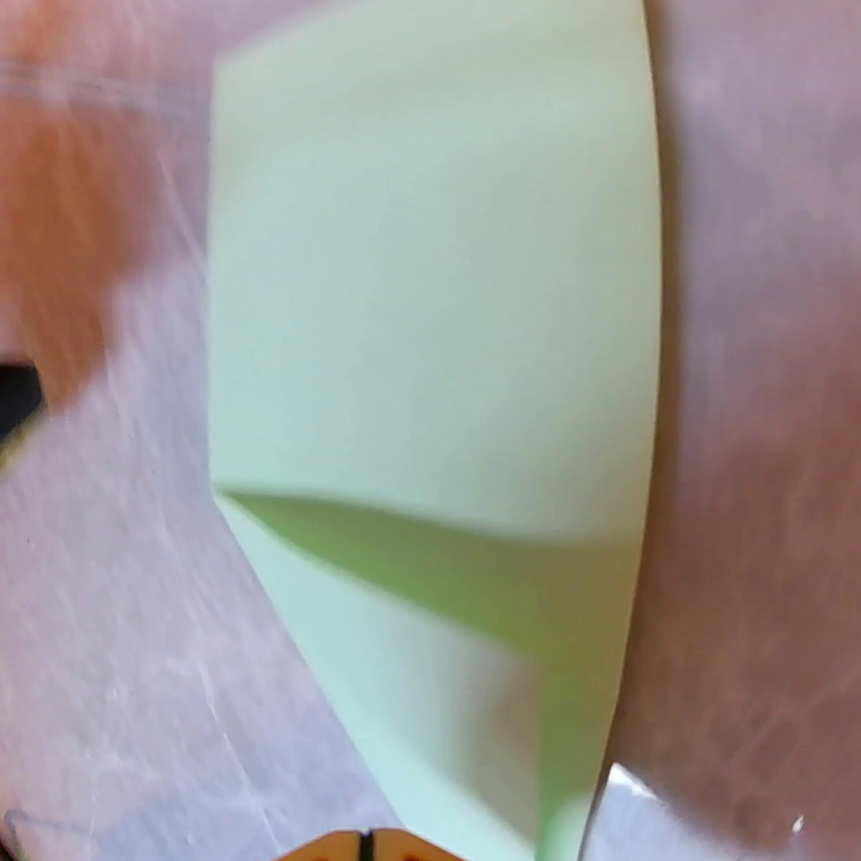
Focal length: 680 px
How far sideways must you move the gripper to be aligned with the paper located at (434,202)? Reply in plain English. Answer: From here, 0.012 meters to the right.
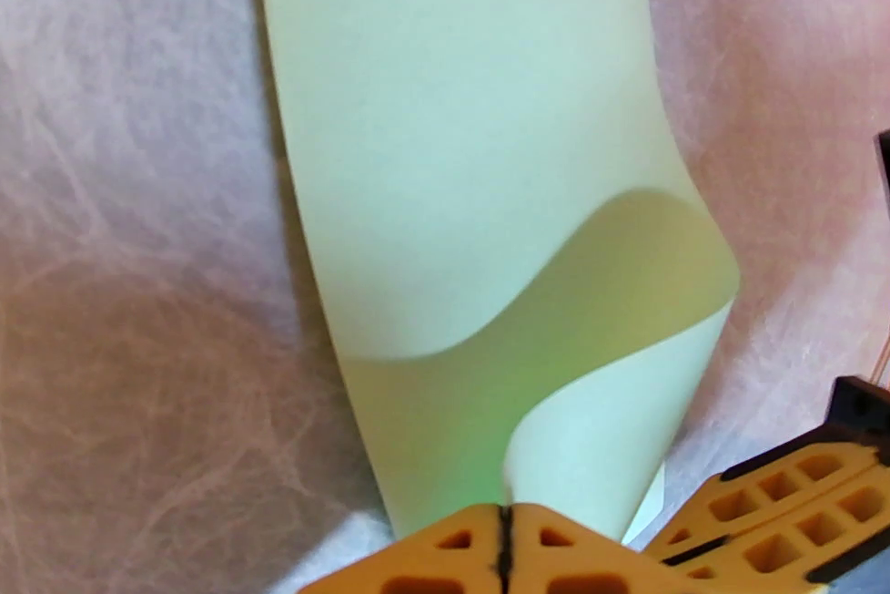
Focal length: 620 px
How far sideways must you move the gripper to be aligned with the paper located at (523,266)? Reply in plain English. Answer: From here, 0.015 meters to the right.
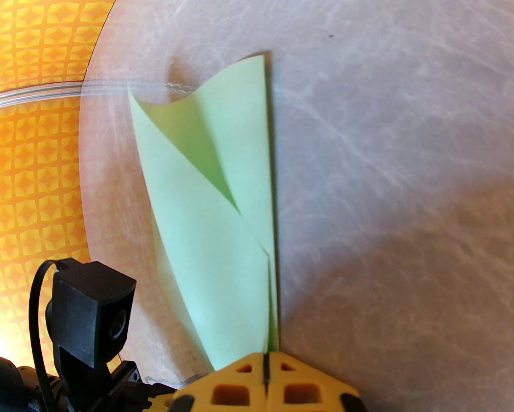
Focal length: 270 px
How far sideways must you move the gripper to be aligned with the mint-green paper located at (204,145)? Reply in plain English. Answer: From here, 0.022 meters to the left.
